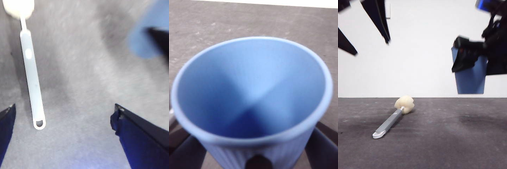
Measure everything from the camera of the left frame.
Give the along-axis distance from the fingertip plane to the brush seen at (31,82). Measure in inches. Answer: 6.1 inches along the approach axis.
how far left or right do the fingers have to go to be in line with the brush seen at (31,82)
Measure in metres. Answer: Estimate: 0.055 metres left.
